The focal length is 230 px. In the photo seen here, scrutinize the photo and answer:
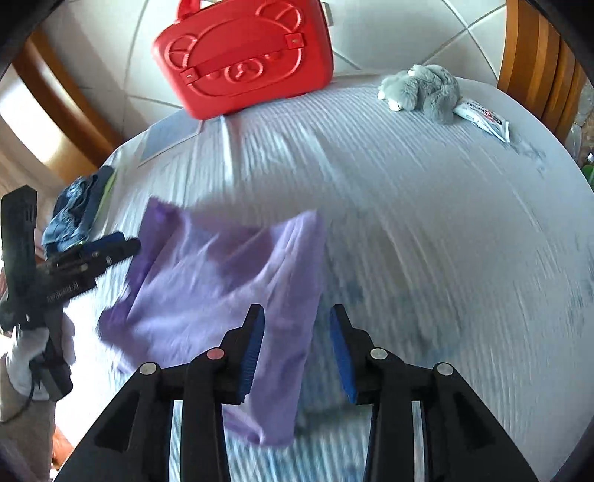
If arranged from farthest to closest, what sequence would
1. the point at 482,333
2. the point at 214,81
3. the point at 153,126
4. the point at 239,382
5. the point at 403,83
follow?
the point at 153,126, the point at 214,81, the point at 403,83, the point at 482,333, the point at 239,382

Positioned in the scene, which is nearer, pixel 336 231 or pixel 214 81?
pixel 336 231

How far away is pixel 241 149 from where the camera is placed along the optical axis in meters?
0.324

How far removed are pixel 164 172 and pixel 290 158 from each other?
0.251 metres

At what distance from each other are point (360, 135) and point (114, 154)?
74.6cm

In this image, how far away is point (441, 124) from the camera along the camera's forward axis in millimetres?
263

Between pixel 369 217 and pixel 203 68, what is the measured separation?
36.0cm

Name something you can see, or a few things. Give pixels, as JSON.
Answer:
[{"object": "purple shirt", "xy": [218, 289]}]

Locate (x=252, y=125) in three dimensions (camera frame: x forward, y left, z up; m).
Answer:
(0.350, 0.074, 0.223)

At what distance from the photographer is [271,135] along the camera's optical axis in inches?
12.69

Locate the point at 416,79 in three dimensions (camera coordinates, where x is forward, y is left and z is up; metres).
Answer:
(0.247, -0.193, 0.276)

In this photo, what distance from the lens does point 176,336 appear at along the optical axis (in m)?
0.197

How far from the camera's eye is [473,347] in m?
0.149

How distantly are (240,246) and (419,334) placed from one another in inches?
7.56

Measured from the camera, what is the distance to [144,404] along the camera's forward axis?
48 millimetres

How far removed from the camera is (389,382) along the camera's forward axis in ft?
0.198

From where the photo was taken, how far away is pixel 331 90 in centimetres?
35.3

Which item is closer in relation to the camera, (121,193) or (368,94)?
(368,94)
